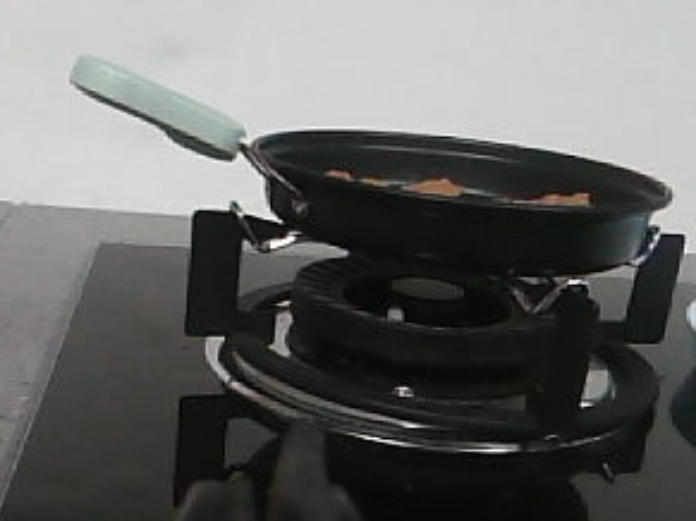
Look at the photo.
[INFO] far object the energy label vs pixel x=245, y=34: Can't see any energy label
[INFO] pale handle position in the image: x=159, y=103
